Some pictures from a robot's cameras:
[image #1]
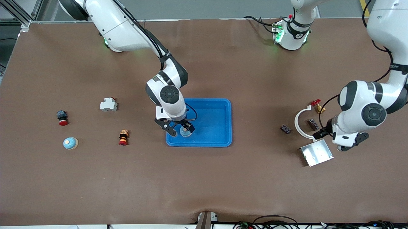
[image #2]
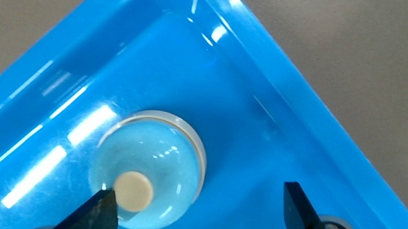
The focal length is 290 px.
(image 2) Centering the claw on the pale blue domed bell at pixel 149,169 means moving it 1 inch to the left and 1 inch up.
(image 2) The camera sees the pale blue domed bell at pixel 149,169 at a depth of 6 inches.
